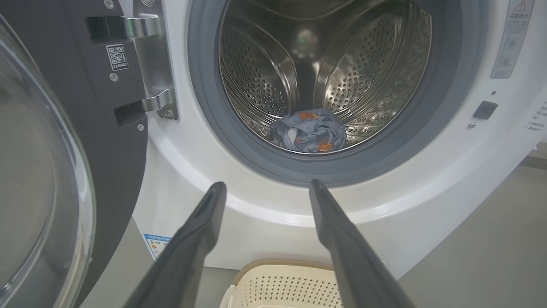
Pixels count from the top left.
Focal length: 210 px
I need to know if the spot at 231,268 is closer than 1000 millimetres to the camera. yes
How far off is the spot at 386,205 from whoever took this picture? Roughly 34.3 centimetres from the viewpoint.
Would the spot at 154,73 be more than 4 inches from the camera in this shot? yes
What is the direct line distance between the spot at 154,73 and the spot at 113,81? I get 5.0 centimetres.
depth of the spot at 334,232 I'd estimate 7.8 centimetres.
